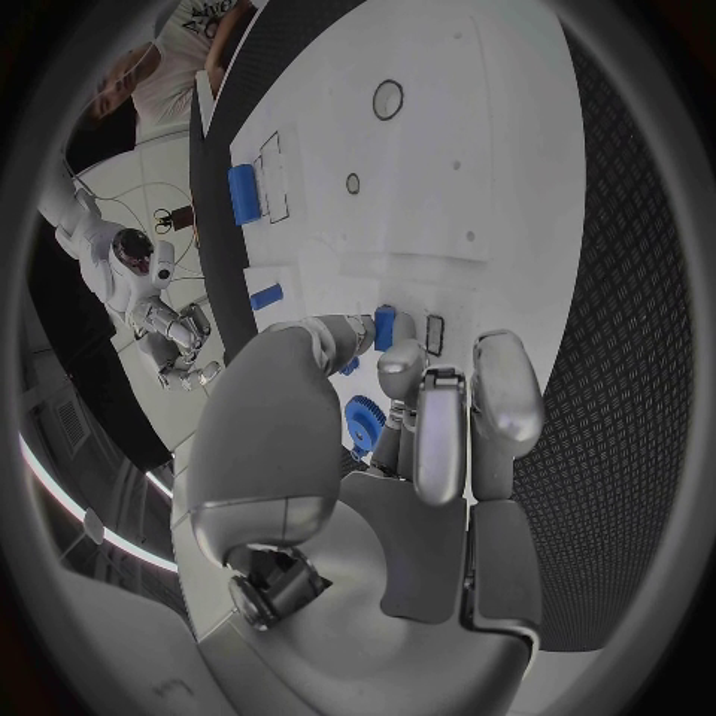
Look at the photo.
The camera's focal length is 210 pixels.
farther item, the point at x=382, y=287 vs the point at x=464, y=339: The point at x=382, y=287
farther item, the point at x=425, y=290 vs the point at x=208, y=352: The point at x=208, y=352
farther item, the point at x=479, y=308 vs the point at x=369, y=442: The point at x=369, y=442
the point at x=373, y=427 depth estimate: 20.6 cm
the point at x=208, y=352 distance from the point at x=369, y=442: 181.9 cm
